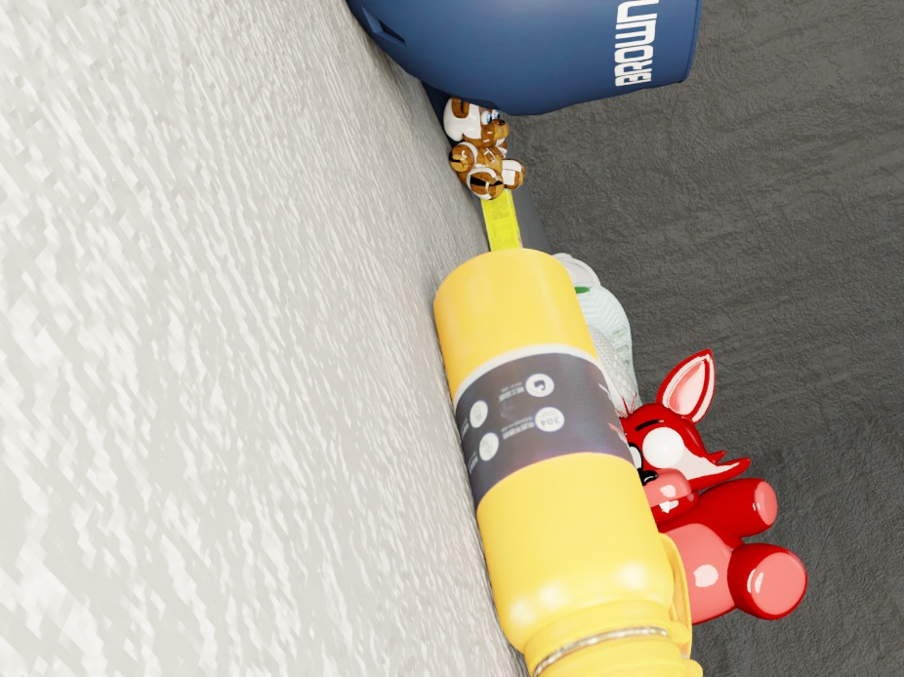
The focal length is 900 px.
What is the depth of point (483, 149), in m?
0.800
